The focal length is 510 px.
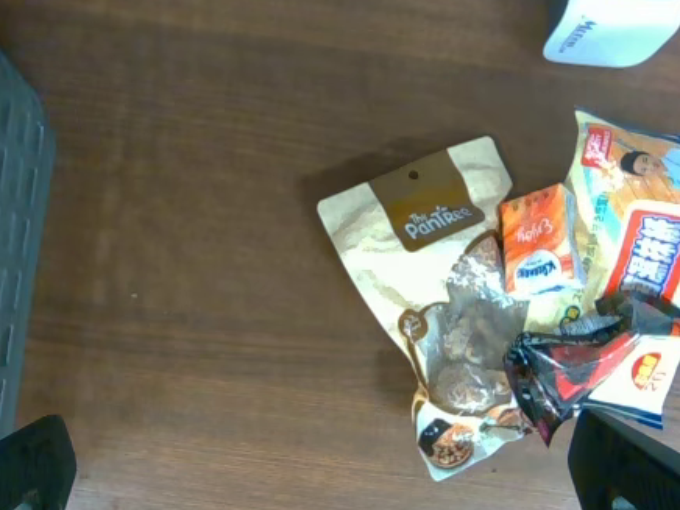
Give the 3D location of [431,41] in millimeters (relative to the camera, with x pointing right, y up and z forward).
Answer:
(76, 179, 428)

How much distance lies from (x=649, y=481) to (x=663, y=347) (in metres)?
0.34

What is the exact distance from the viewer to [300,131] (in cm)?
41.1

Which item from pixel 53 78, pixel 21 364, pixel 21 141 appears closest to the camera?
pixel 21 141

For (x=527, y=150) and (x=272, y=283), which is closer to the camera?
(x=272, y=283)

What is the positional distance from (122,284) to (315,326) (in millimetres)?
154

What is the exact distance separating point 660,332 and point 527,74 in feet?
0.75

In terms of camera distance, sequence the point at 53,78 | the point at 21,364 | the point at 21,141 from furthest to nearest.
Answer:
1. the point at 53,78
2. the point at 21,364
3. the point at 21,141

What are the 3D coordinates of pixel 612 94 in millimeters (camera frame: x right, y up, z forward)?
(230, 136, 433)

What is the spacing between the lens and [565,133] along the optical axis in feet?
1.40

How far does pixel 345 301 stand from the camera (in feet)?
1.30

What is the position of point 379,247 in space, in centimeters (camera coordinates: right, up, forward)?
(2.8, 0.5, 36.4)

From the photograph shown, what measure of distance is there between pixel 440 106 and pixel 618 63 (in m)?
0.15

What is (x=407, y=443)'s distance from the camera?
1.277 ft

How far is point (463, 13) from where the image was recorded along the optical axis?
43.3 centimetres

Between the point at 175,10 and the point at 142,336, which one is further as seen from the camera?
the point at 175,10

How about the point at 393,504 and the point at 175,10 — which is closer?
the point at 393,504

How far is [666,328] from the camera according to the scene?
34.3cm

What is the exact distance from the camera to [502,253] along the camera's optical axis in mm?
377

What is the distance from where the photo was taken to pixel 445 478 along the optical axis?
15.30 inches

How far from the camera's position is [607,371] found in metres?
0.35

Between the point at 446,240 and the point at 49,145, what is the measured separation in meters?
0.31

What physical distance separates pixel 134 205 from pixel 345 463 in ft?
0.85
